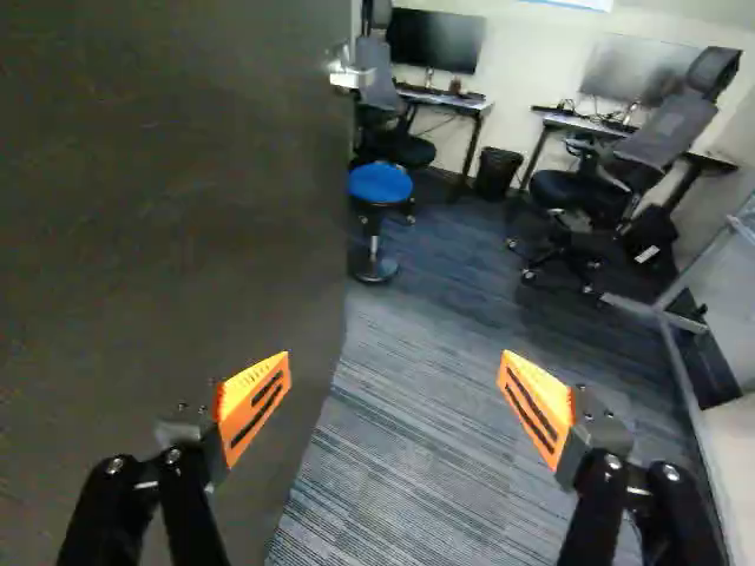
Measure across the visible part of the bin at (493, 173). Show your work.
Real size ≈ 32.1 cm
Edge pixels: (478, 168), (511, 179)
Size in the image = √((511 − 478)² + (179 − 168)²) = 35 px
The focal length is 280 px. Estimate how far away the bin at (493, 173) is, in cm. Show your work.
Distance = focal length × real size ÷ size in the image = 280 × 32.1 ÷ 35 = 256.8 cm
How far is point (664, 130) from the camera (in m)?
1.34
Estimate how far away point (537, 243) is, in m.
2.15
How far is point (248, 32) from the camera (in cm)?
28.7
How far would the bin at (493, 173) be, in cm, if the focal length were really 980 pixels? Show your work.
Distance = focal length × real size ÷ size in the image = 980 × 32.1 ÷ 35 = 898.8 cm
